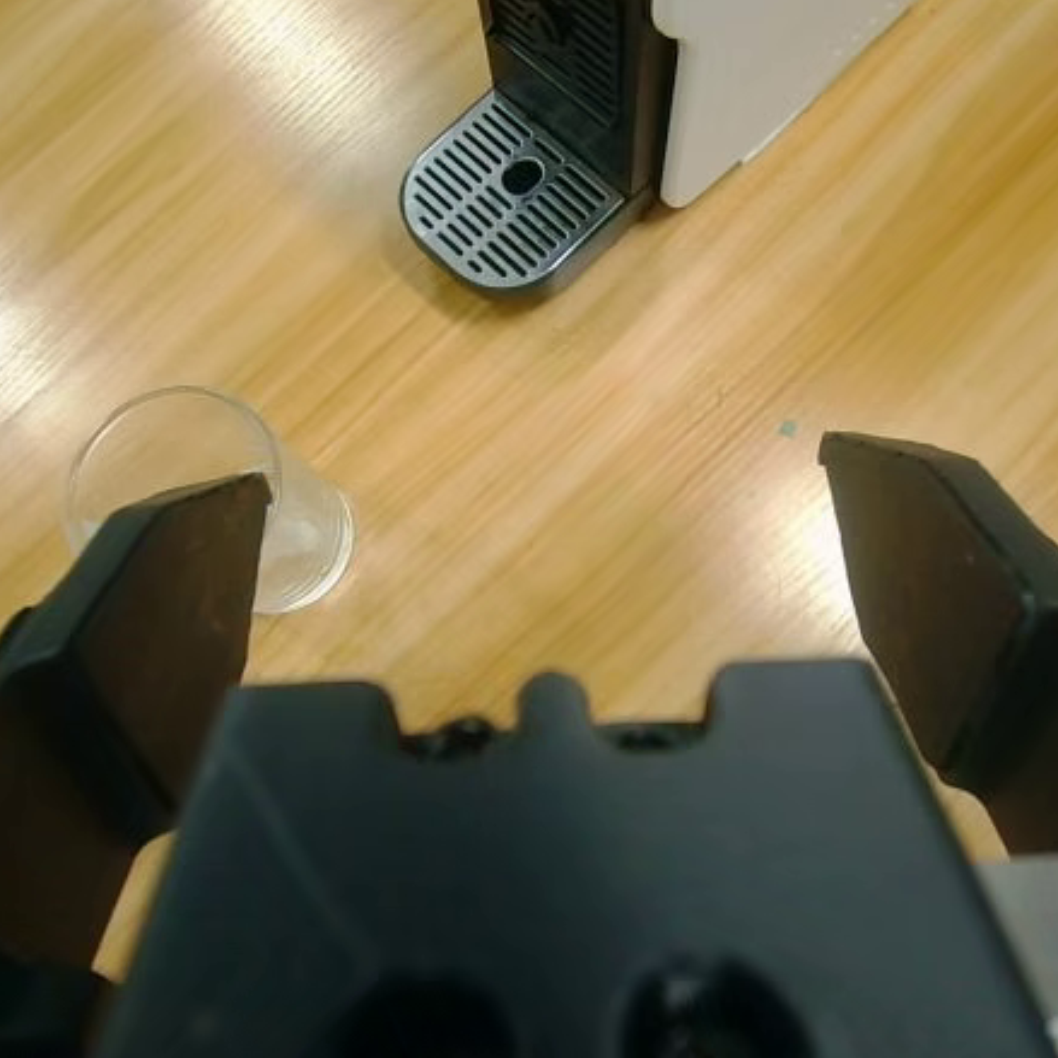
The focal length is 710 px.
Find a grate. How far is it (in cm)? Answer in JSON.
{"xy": [502, 201], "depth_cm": 31.2}
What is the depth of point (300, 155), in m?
0.353
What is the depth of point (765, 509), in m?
0.302
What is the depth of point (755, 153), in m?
0.334
